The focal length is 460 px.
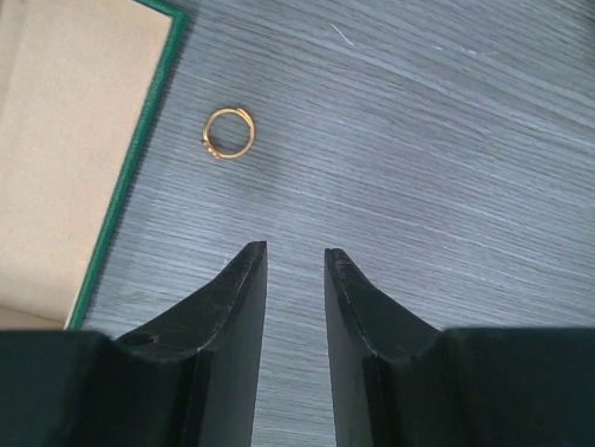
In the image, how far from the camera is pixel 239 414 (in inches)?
3.66

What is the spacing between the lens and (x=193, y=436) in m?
0.063

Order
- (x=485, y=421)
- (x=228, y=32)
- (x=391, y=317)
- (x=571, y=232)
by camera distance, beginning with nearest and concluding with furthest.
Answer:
(x=485, y=421), (x=391, y=317), (x=228, y=32), (x=571, y=232)

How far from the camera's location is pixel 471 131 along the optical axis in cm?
21.5

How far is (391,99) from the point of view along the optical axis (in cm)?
20.4

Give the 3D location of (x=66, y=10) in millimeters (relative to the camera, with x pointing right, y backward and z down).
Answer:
(-86, -168, -80)

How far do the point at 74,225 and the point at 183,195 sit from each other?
0.157 ft

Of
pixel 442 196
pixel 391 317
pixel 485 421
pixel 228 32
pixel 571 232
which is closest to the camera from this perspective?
pixel 485 421

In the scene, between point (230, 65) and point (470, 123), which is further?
point (470, 123)

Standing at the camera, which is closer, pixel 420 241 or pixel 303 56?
pixel 303 56

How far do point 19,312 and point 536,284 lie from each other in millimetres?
263

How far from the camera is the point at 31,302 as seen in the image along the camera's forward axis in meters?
0.211

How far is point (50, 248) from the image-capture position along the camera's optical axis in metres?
0.203

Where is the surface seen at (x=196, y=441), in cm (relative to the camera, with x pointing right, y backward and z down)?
(-1.4, -6.4, 3.0)

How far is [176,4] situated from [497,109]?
150mm

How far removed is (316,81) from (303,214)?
6.1cm

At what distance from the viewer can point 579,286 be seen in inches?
10.29

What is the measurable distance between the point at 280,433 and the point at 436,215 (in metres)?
0.152

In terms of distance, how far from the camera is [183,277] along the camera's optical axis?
0.222 m

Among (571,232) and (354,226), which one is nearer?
(354,226)

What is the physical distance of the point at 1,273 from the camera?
0.204 meters

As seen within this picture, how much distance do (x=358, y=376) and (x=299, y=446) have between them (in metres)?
0.237

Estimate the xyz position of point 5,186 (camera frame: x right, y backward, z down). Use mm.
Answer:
(-120, -189, -15)
